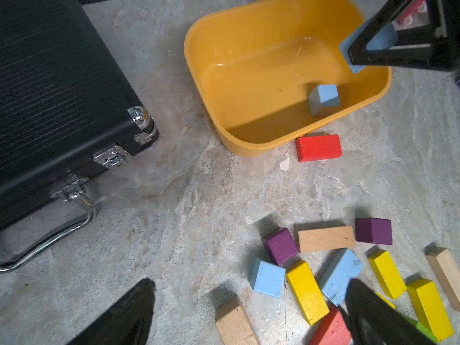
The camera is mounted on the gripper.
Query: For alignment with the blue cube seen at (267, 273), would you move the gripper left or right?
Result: right
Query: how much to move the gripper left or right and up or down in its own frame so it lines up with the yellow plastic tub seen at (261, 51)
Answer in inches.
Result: 0.7 to the right; 4.5 up
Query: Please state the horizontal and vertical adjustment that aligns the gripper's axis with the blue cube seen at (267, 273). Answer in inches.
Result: 0.8 to the right; 3.8 down
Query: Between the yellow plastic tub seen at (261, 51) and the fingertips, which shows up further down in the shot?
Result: the fingertips
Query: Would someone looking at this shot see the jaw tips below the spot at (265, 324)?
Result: no
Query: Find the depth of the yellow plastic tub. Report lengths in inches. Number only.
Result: 11.6
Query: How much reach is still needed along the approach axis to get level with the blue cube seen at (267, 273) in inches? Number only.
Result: 3.2
